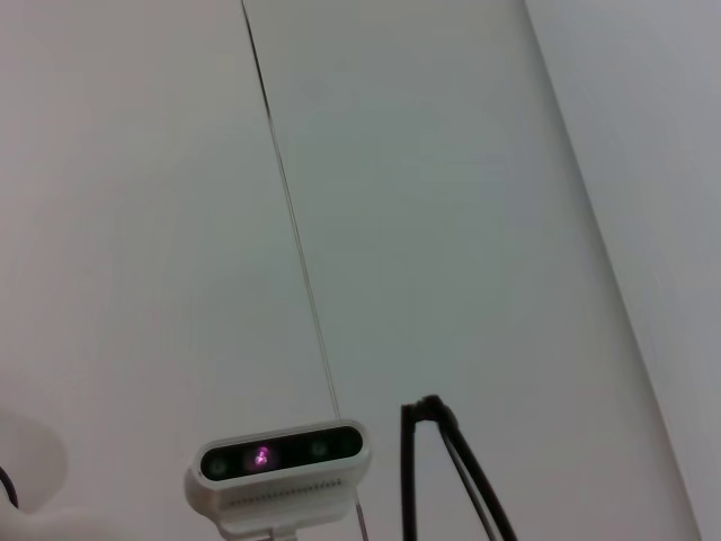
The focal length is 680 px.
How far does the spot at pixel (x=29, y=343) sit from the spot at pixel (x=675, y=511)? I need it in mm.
719 mm
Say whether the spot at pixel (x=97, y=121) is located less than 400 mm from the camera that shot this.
nope
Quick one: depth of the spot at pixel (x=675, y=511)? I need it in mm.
762 mm
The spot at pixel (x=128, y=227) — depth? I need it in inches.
29.7 in
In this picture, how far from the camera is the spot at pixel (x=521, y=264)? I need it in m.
0.802 m
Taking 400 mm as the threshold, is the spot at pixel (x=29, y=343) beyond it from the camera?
yep
